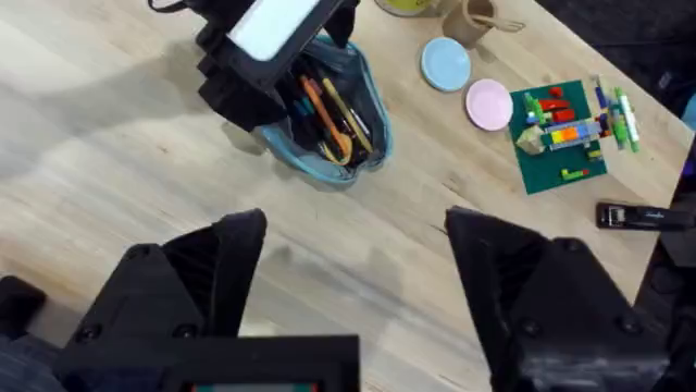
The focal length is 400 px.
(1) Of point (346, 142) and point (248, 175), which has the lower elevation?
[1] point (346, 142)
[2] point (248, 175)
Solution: [2] point (248, 175)
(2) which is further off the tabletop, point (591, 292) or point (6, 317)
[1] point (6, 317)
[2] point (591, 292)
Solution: [2] point (591, 292)
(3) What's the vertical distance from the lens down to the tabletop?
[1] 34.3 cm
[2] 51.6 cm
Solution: [2] 51.6 cm
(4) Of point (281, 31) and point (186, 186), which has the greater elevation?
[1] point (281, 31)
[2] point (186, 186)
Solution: [1] point (281, 31)
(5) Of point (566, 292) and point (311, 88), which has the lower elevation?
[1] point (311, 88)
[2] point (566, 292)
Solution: [1] point (311, 88)
